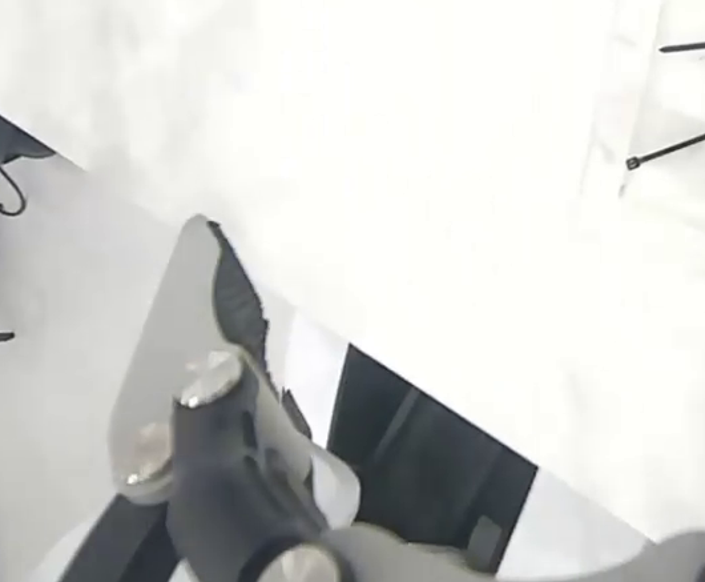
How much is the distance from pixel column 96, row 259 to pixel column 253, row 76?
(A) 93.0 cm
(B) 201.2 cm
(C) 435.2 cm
B
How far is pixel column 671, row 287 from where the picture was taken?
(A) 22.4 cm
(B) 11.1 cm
A
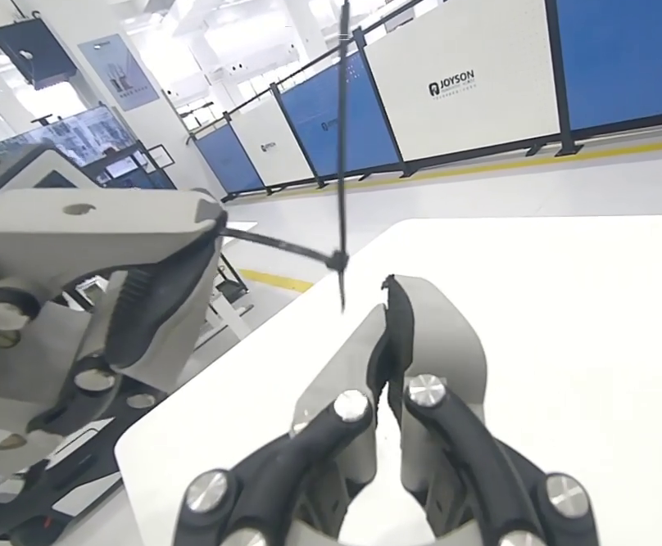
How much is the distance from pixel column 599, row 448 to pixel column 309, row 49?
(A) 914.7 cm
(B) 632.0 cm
B
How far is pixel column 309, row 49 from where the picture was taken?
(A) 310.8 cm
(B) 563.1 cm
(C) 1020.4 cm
B
